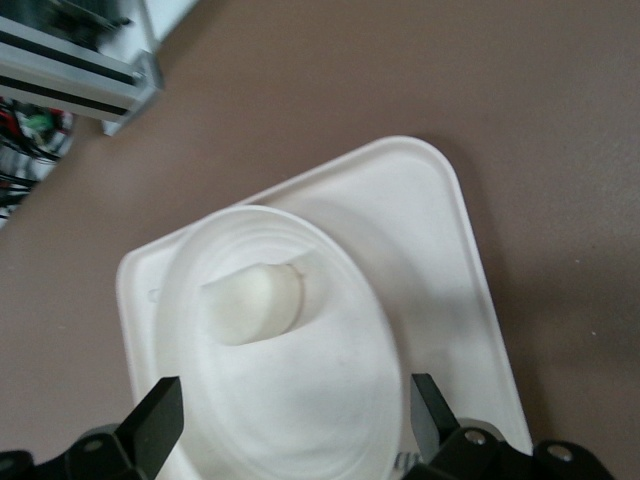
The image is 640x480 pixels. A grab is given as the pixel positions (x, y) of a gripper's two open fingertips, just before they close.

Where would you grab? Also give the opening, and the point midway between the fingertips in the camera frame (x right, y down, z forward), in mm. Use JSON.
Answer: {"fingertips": [[248, 350], [251, 250]], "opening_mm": 68, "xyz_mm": [-49, 40, 263]}

